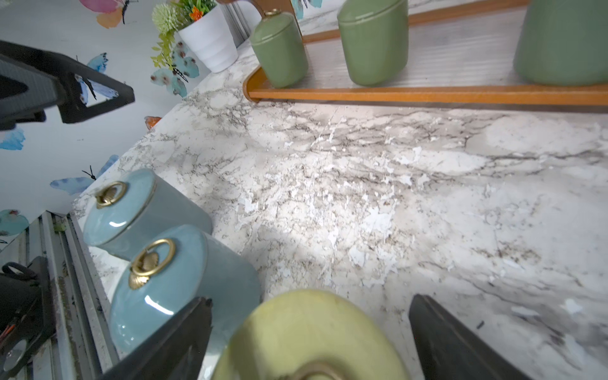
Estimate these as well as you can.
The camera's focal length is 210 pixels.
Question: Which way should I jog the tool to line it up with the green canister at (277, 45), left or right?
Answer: left

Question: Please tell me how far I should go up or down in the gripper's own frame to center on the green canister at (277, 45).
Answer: 0.123 meters up

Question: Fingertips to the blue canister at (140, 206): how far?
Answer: approx. 0.179 meters

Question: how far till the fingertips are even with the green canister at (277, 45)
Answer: approx. 0.294 meters

